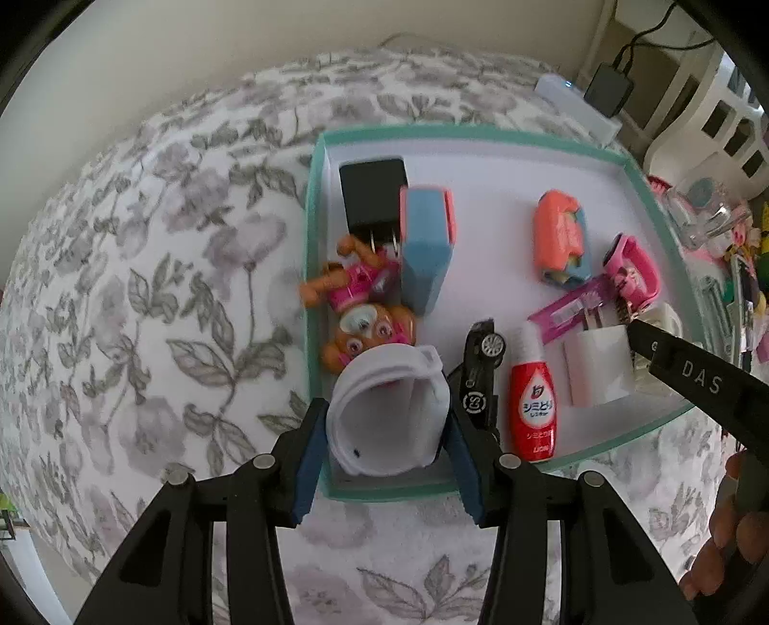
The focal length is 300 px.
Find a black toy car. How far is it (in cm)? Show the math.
Pixel: (480, 365)
Edges: (461, 372), (495, 376)
Apparent span = √((495 − 461)² + (376 − 372)²) = 34 px
True span ≈ 1.6 cm
Depth = focal length × true span / apparent span = 300 × 1.6 / 34 = 14.1 cm
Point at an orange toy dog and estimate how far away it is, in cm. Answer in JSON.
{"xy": [363, 313], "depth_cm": 13.4}
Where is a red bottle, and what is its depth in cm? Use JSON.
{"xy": [531, 399], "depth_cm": 13.5}
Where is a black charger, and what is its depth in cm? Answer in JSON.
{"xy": [372, 197], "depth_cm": 16.0}
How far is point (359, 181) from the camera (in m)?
0.163
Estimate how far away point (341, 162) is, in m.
0.204
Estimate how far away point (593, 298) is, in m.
0.156
